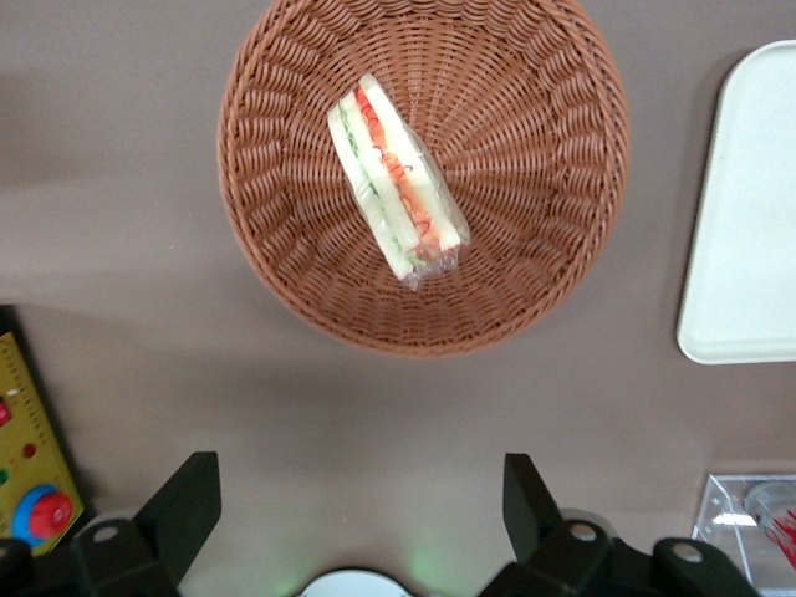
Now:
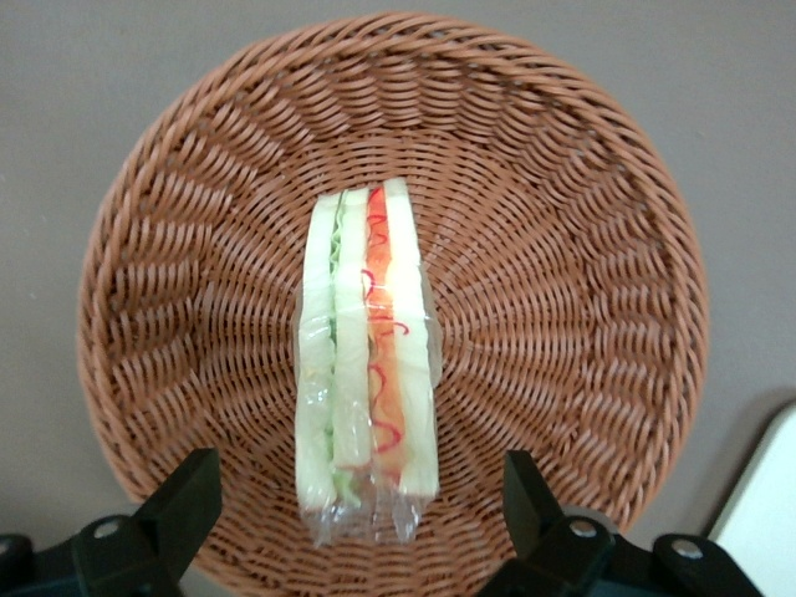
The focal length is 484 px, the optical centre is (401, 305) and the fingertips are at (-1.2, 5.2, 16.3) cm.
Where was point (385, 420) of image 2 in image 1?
[419, 220]
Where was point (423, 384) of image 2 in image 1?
[430, 191]
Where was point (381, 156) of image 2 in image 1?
[386, 38]
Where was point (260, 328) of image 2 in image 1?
[328, 186]
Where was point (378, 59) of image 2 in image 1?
out of view
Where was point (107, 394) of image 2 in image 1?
[263, 261]
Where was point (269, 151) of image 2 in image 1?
[309, 59]
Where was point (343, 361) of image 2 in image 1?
[385, 201]
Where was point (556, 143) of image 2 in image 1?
[507, 6]
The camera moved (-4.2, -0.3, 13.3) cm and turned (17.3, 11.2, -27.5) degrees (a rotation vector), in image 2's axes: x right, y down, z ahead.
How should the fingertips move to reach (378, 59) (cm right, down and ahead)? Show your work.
In image 1: out of view, so can't triangulate
Depth by eye ≈ 21.3 cm
Right of the camera = (x − centre x) × depth ÷ focal length = (378 − 401) × 21.3 ÷ 484 = -1.0 cm
Down from the camera = (y − centre y) × depth ÷ focal length = (59 − 305) × 21.3 ÷ 484 = -10.8 cm
Offset = (right, down, depth) − fingertips = (-1.0, -10.8, 21.3) − (-1.2, 5.2, 16.3) = (0.2, -16.0, 5.0) cm
Between the fingers? no
